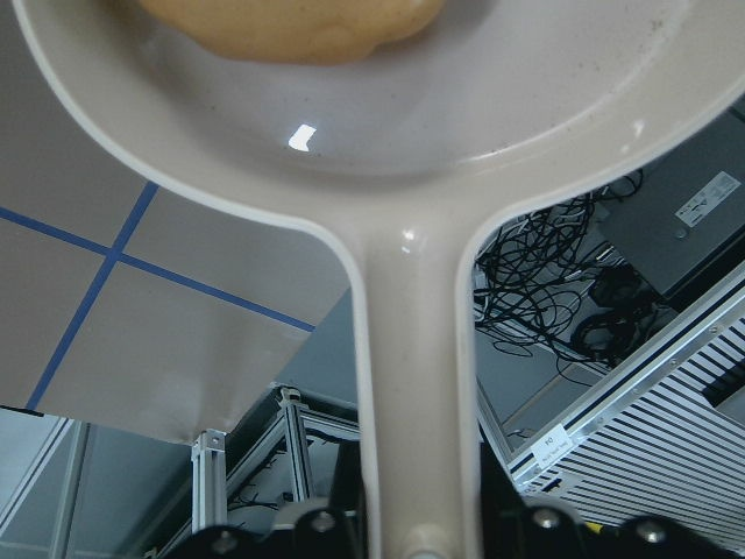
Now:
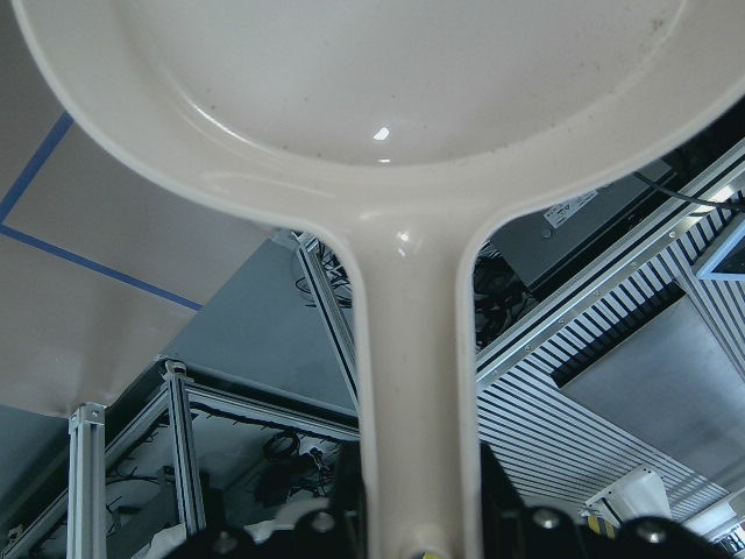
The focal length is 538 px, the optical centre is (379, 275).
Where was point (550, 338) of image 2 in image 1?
[699, 350]
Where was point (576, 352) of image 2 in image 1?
[733, 365]
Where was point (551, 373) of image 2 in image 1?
[702, 390]
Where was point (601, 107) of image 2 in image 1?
moved
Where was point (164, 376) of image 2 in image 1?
[280, 403]
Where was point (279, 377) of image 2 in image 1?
hidden
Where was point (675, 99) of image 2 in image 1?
moved
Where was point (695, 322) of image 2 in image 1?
out of view
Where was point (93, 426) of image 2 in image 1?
[214, 453]
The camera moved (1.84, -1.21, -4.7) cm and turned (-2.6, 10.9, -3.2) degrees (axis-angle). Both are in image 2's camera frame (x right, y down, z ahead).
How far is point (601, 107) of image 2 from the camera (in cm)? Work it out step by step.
Match in image 1: it moved, so can't triangulate
Depth ≈ 16.6 cm
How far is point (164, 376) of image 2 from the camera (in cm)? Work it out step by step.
Match in image 1: (280, 403)
Lens distortion: small
Corrected for the turn = (280, 403) rotated by (2.6, -10.9, 3.2) degrees = (164, 375)
Shift in y = 375 - 376 = -1 px, too small to triangulate
Depth ≈ 165.8 cm
